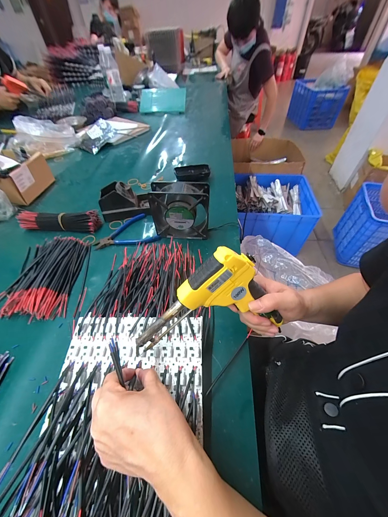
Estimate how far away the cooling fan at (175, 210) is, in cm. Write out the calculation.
Edges: (149, 210), (209, 210)
Actual span across the view ≈ 12.8 cm
Span in pixels = 209 − 149 = 60 px
Focal length ≈ 200 px
Depth = focal length × actual span / span in pixels = 200 × 12.8 / 60 = 42.7 cm
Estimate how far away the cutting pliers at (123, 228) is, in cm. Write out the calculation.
Edges: (93, 245), (160, 238)
Actual span across the view ≈ 16.3 cm
Span in pixels = √((160 − 93)² + (245 − 238)²) = 67 px
Depth = focal length × actual span / span in pixels = 200 × 16.3 / 67 = 48.7 cm
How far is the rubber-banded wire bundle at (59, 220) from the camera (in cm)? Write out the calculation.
Edges: (18, 222), (102, 222)
Actual span across the view ≈ 21.2 cm
Span in pixels = 102 − 18 = 84 px
Depth = focal length × actual span / span in pixels = 200 × 21.2 / 84 = 50.5 cm
